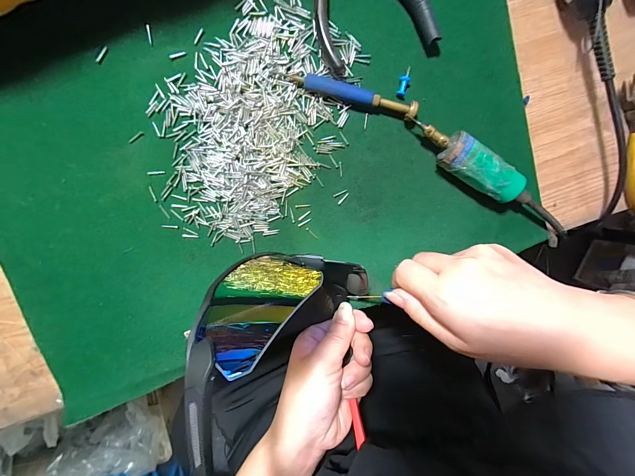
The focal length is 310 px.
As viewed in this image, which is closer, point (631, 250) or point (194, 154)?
point (194, 154)

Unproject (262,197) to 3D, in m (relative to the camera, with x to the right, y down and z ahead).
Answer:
(-0.043, -0.031, 0.240)

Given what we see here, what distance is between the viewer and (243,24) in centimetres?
22.3

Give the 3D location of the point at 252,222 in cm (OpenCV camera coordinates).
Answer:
(-5.2, -1.2, 24.3)

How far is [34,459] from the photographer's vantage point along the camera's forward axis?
2.485ft

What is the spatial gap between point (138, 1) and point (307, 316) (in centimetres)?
26.1

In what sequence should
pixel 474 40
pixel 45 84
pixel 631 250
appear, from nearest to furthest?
pixel 45 84 < pixel 474 40 < pixel 631 250

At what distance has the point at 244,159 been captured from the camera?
235 millimetres

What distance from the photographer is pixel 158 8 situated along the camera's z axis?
8.59 inches

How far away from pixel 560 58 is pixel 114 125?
1.168 ft

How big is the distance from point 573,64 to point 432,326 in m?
0.249

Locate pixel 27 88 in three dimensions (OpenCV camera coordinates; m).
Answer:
(-0.203, -0.105, 0.216)

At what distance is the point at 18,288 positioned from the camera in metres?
0.234

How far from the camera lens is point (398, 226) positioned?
257mm

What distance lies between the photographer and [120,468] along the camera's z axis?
0.731 metres

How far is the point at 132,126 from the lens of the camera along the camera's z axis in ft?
0.741

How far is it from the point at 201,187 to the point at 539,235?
0.287 meters

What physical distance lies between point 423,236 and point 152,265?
0.724 ft

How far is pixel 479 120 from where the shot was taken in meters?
0.252

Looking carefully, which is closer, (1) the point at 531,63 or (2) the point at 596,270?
(1) the point at 531,63

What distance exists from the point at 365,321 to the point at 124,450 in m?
0.799

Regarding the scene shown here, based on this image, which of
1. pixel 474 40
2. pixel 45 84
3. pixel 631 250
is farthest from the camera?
pixel 631 250

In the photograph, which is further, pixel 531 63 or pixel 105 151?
pixel 531 63
